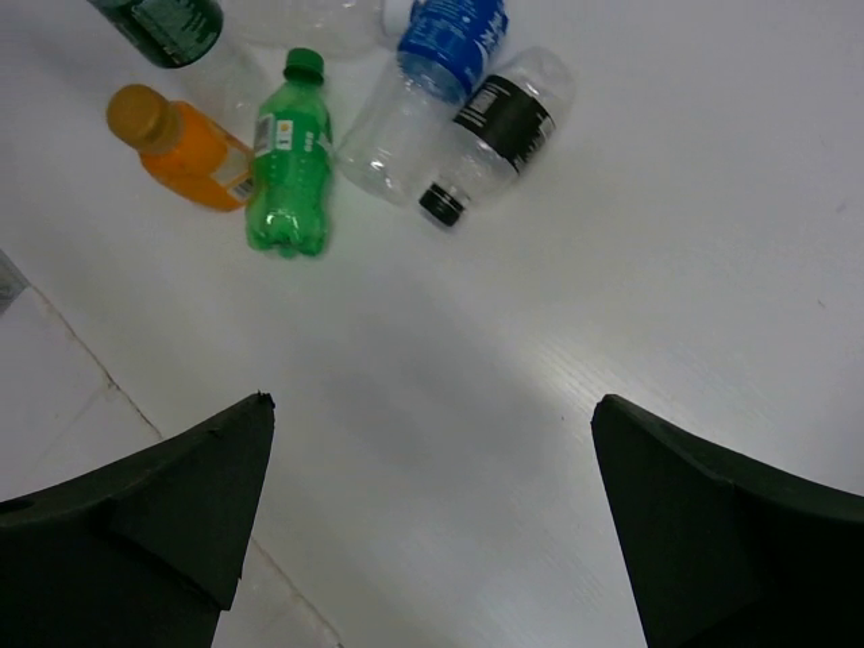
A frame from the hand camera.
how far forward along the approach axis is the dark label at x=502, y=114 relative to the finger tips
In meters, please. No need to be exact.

approx. 0.26 meters

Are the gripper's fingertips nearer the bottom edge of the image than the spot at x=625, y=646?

nope

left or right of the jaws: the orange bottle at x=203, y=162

left

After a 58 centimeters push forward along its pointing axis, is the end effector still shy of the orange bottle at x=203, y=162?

nope

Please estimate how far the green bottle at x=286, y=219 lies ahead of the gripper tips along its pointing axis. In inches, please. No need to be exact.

approx. 9 inches

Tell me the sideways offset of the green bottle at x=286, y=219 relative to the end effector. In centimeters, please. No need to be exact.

left 11 centimeters

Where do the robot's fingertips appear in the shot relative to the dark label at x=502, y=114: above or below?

below

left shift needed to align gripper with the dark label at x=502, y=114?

nope

